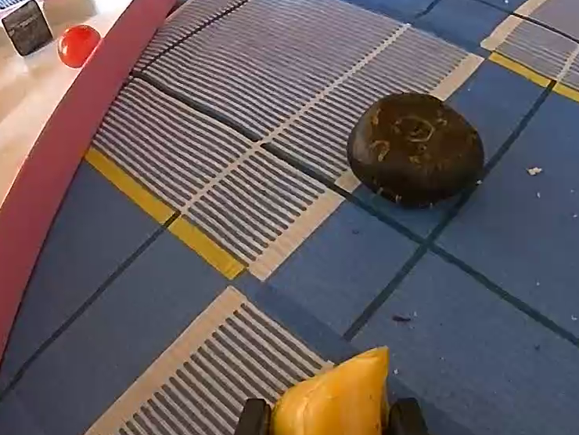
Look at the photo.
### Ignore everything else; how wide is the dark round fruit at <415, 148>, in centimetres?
4.3

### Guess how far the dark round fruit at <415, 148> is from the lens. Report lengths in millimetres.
148

